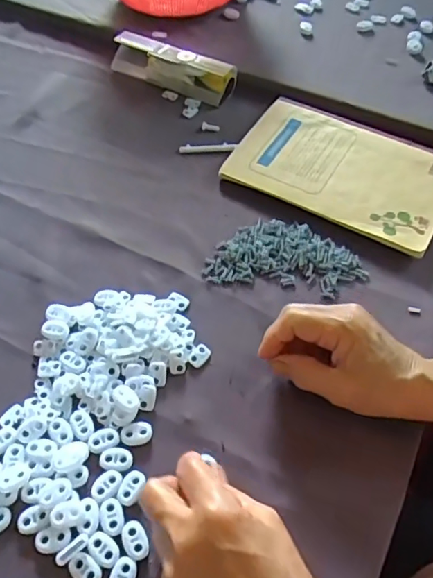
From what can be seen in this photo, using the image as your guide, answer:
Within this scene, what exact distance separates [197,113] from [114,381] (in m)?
0.344

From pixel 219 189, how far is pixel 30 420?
0.934ft

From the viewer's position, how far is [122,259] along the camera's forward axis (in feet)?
1.546

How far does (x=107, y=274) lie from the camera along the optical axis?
0.460 m

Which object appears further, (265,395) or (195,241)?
(195,241)

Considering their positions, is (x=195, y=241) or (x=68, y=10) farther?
(x=68, y=10)

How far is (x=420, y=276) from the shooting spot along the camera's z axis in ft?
1.543

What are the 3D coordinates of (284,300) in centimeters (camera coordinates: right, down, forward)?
(5.9, 0.9, 45.9)

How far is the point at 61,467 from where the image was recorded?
36.1cm

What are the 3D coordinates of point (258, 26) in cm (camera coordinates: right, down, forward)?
(5.7, -36.1, 70.3)

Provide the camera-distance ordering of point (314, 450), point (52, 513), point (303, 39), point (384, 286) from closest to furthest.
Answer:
point (52, 513) → point (314, 450) → point (384, 286) → point (303, 39)

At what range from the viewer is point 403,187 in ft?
1.703

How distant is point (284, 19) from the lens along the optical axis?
70.9cm

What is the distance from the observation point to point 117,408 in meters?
0.385

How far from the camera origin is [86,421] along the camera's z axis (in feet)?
1.250

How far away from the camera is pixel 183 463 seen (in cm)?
33.0

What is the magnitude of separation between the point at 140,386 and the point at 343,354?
0.149 metres

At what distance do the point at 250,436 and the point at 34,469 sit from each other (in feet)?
0.503

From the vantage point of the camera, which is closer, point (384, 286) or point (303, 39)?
point (384, 286)

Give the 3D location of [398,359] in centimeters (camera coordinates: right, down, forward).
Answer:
(12.2, 4.7, 36.2)

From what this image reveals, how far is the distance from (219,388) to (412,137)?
0.360 meters

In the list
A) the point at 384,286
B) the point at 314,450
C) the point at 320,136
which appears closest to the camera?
the point at 314,450

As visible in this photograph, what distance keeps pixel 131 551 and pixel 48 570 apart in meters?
0.053
